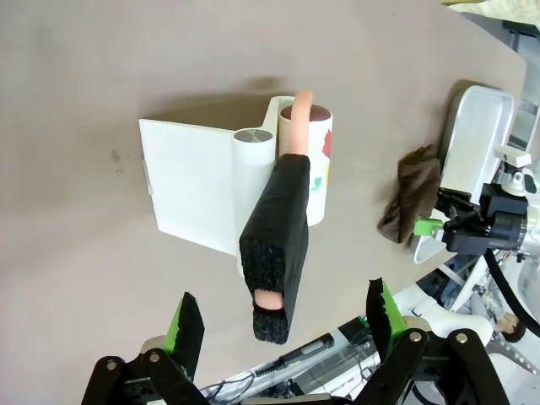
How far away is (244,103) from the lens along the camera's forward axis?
0.25 meters

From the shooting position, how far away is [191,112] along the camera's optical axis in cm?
22.6

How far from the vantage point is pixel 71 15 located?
13.6 cm

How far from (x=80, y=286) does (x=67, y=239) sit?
0.06 meters

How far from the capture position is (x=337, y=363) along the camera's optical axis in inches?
39.86

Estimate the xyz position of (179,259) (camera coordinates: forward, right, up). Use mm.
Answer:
(297, -98, -42)

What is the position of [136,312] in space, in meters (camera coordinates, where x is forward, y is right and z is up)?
(0.301, -0.154, -0.104)

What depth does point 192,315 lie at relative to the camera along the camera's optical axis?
0.406ft

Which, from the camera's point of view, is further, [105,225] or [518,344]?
[518,344]

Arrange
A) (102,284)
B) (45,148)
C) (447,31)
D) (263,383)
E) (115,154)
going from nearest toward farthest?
(45,148), (115,154), (102,284), (447,31), (263,383)

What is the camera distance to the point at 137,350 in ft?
1.09

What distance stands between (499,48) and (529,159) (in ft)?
1.06

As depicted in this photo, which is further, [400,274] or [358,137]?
[400,274]

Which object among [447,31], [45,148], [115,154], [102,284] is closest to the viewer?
[45,148]

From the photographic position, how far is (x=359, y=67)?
28.6 centimetres

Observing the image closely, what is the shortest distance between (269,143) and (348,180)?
225 millimetres

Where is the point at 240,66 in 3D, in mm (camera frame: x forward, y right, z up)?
(225, -29, 123)

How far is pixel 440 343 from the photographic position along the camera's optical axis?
0.313 feet

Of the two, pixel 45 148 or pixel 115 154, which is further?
pixel 115 154

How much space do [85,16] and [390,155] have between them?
1.245 feet

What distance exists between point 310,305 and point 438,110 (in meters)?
0.37

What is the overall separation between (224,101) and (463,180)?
0.58 metres

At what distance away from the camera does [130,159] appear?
21.8 centimetres
